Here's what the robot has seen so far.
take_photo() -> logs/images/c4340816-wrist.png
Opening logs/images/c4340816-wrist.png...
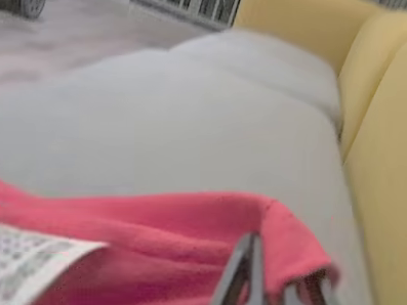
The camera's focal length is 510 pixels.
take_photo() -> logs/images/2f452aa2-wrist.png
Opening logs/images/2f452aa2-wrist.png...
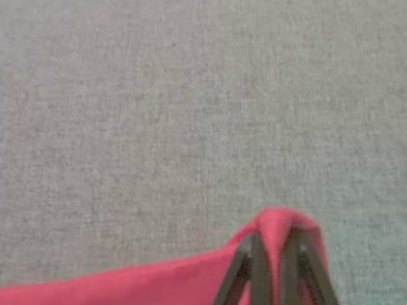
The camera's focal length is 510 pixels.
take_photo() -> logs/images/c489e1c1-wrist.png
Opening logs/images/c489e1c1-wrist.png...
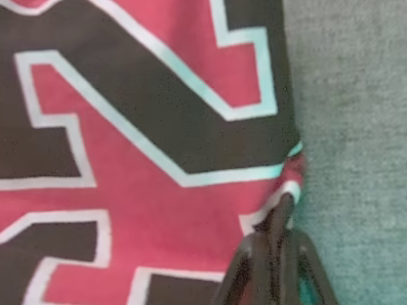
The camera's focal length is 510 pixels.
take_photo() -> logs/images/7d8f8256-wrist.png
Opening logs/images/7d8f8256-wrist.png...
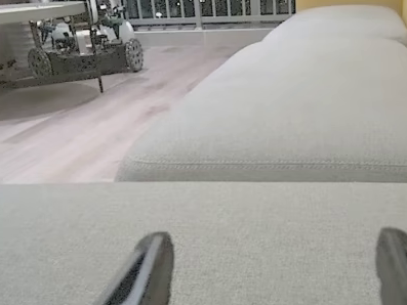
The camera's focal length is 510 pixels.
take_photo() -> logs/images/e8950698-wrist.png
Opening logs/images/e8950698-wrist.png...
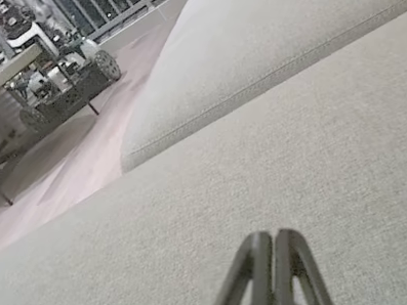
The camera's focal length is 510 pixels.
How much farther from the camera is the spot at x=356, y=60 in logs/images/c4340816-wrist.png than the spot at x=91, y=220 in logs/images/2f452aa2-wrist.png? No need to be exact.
1856 mm.
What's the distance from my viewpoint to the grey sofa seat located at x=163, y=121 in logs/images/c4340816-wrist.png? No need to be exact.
715 mm.
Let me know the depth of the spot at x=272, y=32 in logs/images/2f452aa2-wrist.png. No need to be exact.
209 mm.
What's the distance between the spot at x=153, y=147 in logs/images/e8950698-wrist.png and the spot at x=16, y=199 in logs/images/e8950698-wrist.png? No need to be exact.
1847 mm.
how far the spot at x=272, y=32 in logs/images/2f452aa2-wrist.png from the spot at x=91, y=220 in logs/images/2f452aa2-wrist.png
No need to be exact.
105 mm.
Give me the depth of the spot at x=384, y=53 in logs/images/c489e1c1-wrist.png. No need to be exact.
114 mm.
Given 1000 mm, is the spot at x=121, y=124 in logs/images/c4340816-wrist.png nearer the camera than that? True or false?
True.
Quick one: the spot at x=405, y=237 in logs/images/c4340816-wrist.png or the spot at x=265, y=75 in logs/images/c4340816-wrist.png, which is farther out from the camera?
The spot at x=265, y=75 in logs/images/c4340816-wrist.png.
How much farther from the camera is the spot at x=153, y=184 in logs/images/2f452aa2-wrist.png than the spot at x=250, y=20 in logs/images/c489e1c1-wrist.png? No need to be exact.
73 mm.
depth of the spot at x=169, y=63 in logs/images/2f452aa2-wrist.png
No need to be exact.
207 mm.
